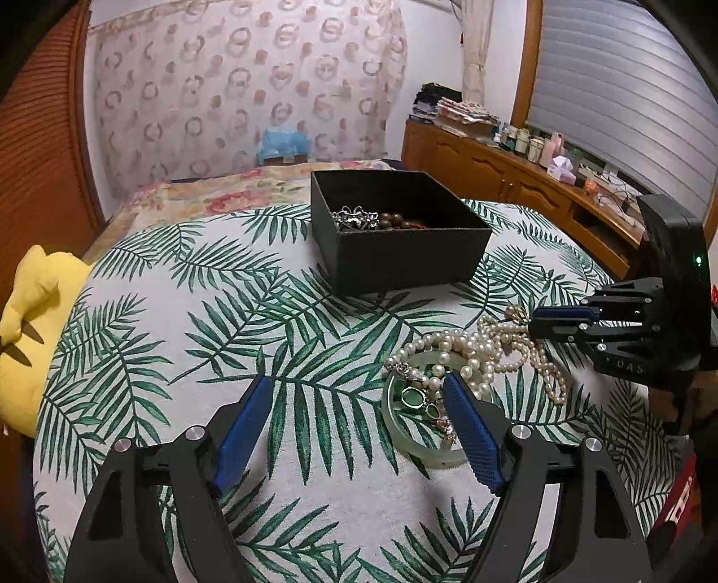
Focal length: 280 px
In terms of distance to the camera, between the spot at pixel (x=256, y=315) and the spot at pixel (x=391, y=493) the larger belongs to the spot at pixel (x=256, y=315).
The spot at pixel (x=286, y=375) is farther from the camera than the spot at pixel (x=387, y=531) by 5.8 centimeters.
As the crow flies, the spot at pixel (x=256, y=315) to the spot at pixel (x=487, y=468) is 17.1 centimeters.
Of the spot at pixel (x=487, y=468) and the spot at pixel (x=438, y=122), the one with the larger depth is the spot at pixel (x=438, y=122).
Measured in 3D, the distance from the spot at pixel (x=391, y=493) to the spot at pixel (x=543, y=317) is 17.9 centimeters.
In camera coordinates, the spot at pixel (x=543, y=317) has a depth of 19.3 centimeters.
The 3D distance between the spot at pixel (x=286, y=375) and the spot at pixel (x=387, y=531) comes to 10.6 centimeters.
